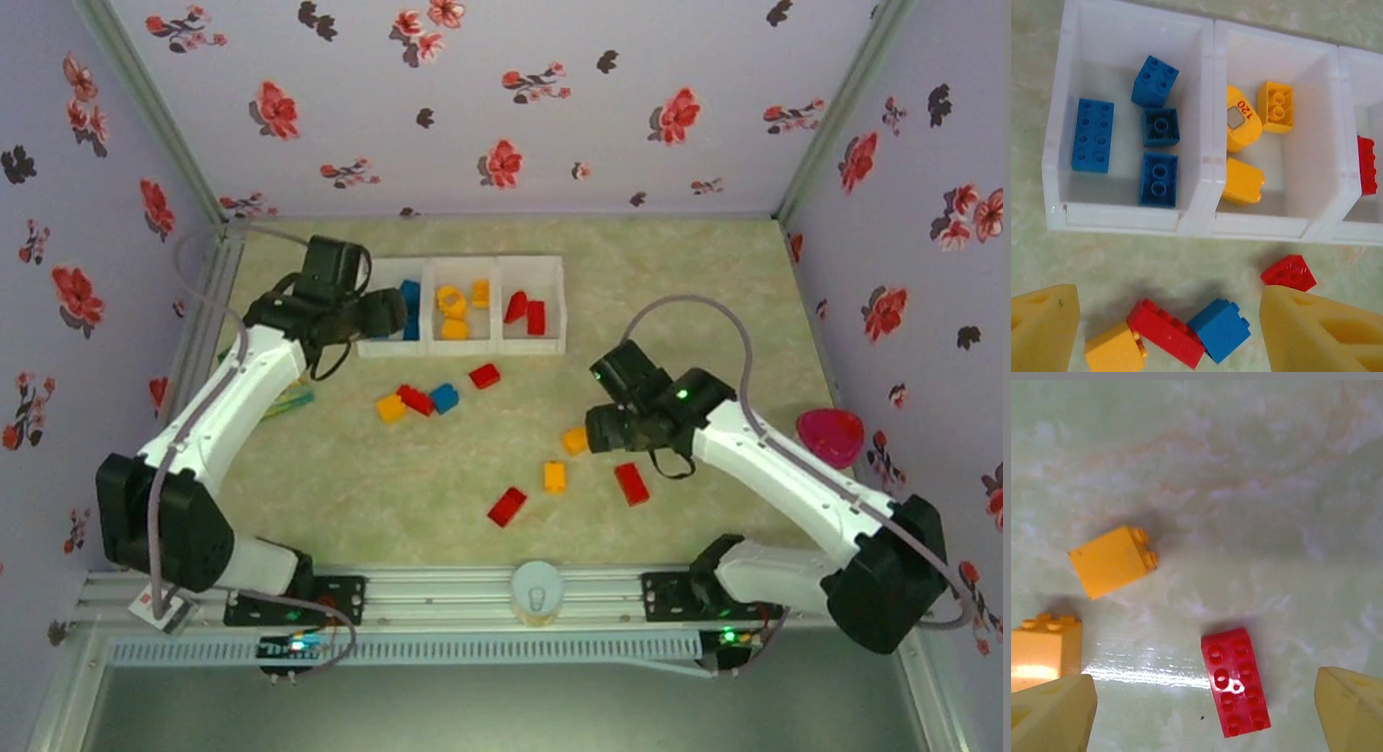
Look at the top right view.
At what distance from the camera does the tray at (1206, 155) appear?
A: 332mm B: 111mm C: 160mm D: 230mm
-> D: 230mm
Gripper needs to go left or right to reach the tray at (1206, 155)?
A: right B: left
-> A: right
